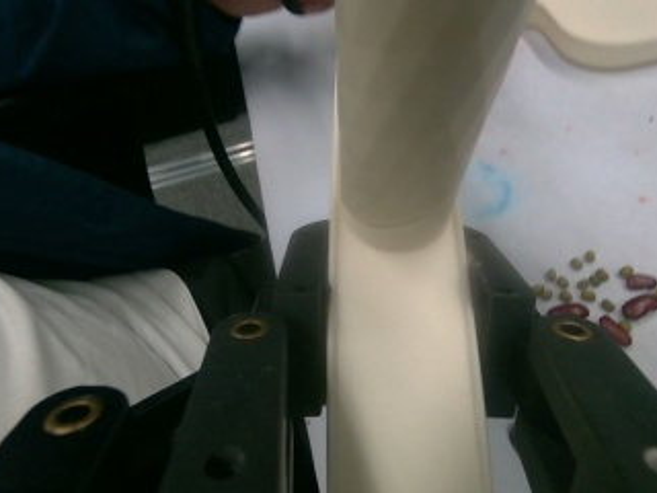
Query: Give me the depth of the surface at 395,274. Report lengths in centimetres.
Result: 9.0 centimetres
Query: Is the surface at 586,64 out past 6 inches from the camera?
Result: yes
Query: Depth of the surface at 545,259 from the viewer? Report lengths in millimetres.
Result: 201 millimetres
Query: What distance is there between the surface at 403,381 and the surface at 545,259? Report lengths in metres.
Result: 0.153 metres
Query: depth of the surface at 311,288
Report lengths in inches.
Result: 3.2 inches
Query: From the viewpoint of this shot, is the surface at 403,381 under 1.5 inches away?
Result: no
